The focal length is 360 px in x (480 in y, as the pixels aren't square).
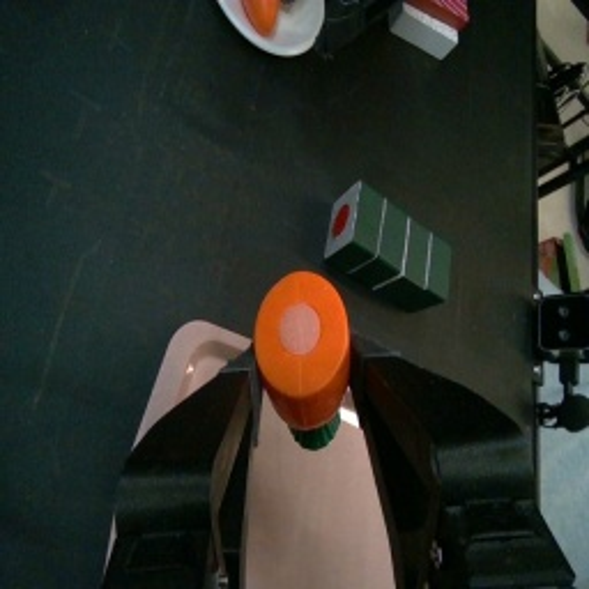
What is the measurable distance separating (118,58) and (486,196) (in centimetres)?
36.2

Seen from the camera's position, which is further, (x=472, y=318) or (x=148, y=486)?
(x=472, y=318)

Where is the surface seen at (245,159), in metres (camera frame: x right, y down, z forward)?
(-0.037, -0.076, 0.265)

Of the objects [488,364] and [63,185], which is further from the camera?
[488,364]

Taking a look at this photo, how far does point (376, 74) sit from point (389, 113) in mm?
31

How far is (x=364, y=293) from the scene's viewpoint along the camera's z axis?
29.2 centimetres

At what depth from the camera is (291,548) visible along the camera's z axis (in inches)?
9.08

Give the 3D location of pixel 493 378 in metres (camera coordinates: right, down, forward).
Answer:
(0.194, 0.060, 0.350)

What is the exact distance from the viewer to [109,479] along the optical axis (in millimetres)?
196

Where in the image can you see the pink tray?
(205, 369)

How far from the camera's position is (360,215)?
9.79 inches

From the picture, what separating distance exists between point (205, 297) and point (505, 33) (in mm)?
493

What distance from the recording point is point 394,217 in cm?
26.3

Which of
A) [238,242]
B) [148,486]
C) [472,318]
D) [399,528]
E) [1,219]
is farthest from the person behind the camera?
[472,318]

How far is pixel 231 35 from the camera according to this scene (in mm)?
276

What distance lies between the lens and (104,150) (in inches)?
8.79

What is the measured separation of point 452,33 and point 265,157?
0.835 ft

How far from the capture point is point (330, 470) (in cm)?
25.1
